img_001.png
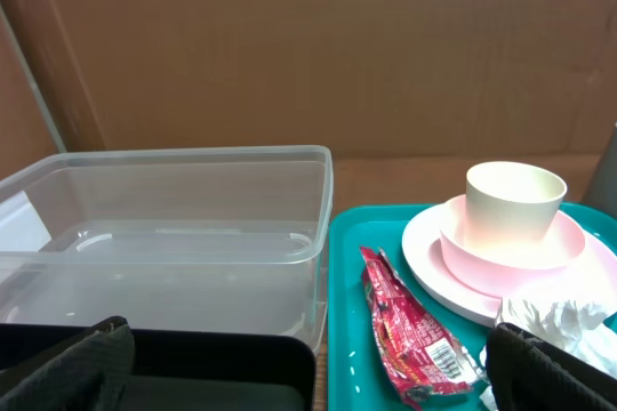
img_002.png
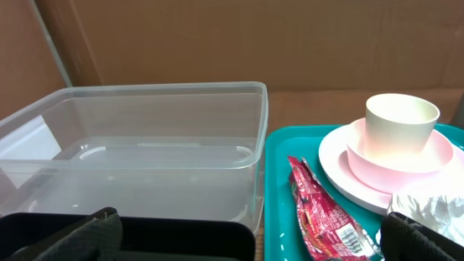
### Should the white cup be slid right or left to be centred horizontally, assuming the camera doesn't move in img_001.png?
Left

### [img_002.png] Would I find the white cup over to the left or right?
Right

